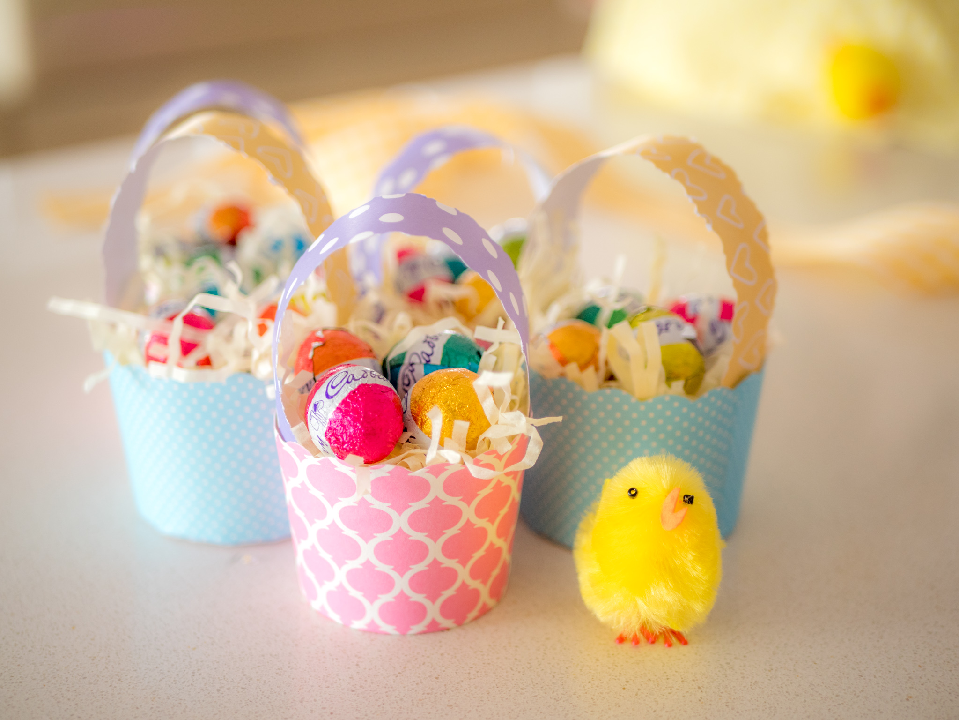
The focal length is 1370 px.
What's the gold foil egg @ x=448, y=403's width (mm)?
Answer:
22 millimetres
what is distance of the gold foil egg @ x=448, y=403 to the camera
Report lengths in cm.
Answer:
35.2 centimetres
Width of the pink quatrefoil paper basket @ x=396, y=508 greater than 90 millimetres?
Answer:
No
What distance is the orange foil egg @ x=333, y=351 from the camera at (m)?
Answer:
0.376 metres
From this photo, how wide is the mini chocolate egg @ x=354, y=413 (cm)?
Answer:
2.4 centimetres
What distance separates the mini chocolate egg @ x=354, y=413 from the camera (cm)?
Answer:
34.4 centimetres
